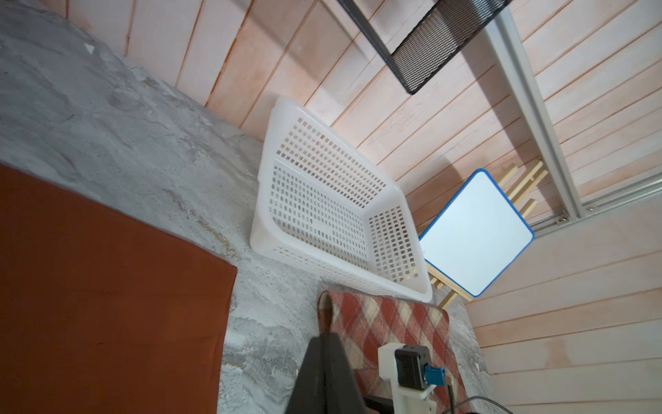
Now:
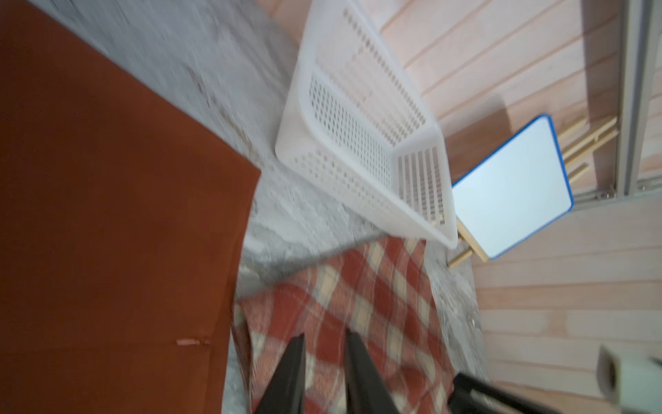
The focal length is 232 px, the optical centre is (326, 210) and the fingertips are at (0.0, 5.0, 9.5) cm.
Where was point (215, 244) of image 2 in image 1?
[198, 348]
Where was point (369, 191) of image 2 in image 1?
[337, 271]
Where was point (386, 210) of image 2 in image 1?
[358, 279]
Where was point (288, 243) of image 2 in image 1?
[269, 328]
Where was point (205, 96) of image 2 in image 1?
[185, 210]
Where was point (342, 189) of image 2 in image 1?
[314, 269]
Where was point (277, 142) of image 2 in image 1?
[251, 235]
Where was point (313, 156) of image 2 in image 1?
[282, 252]
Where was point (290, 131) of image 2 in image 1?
[259, 231]
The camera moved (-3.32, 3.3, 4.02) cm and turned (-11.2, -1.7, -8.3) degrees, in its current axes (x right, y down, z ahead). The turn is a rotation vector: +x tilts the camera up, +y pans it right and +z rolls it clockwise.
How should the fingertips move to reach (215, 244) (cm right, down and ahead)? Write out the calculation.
In image 1: (198, 348)
Lens distortion: small, but non-square pixels can throw off triangulation
Depth ≈ 20.7 cm
Right of the camera ≈ -9.8 cm
Down from the camera ≈ 2.8 cm
Offset = (right, down, depth) - fingertips = (-9.8, 2.8, 20.7) - (0.0, 5.0, 9.5) = (-9.8, -2.2, 11.2) cm
Would the fingertips close on that exact spot? no
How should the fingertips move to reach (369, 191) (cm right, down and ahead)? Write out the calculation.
In image 1: (337, 271)
Lens distortion: small, but non-square pixels can throw off triangulation
Depth ≈ 27.3 cm
Right of the camera ≈ 5.1 cm
Down from the camera ≈ -2.0 cm
Offset = (right, down, depth) - fingertips = (5.1, -2.0, 27.3) - (0.0, 5.0, 9.5) = (5.1, -7.0, 17.8) cm
Would the fingertips close on that exact spot? no
